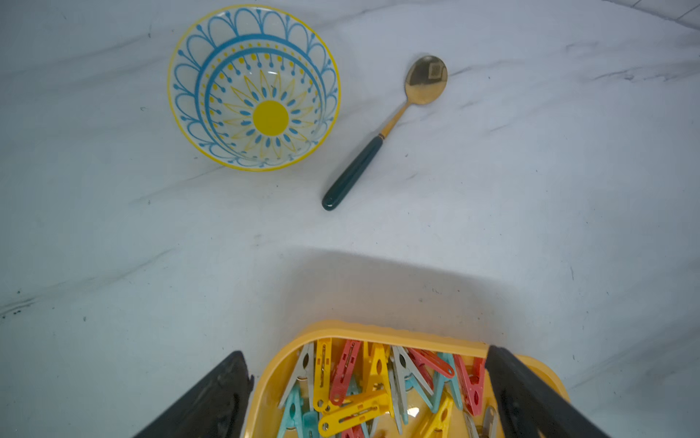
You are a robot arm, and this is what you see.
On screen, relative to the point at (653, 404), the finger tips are higher.
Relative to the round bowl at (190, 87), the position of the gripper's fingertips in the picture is lower.
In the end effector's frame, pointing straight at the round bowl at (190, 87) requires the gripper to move up.
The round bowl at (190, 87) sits 21.2 centimetres from the gripper's fingertips.
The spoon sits 19.8 centimetres from the gripper's fingertips.
